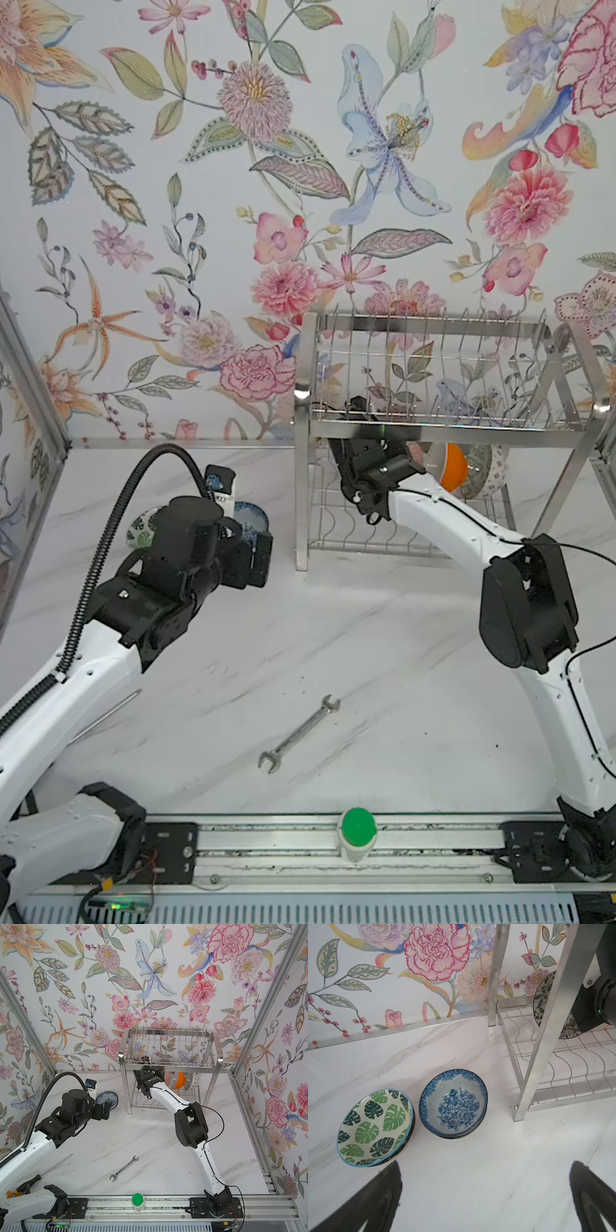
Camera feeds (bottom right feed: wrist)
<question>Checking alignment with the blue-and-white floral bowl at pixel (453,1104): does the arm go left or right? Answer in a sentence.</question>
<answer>Relative to the end effector, the blue-and-white floral bowl at pixel (453,1104) falls on the left.</answer>
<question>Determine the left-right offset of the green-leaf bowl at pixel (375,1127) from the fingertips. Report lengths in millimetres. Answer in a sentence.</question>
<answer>With respect to the gripper tips, the lateral displacement of the green-leaf bowl at pixel (375,1127) is 205 mm left.</answer>
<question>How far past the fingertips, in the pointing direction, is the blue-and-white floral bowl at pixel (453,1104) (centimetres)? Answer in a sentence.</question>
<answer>The approach-axis offset between the TCP and the blue-and-white floral bowl at pixel (453,1104) is 21.2 cm.</answer>
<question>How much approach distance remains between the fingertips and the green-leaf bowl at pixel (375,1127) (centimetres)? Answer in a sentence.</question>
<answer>Depth-wise, along the approach, the green-leaf bowl at pixel (375,1127) lies in front of the fingers by 18.2 cm.</answer>
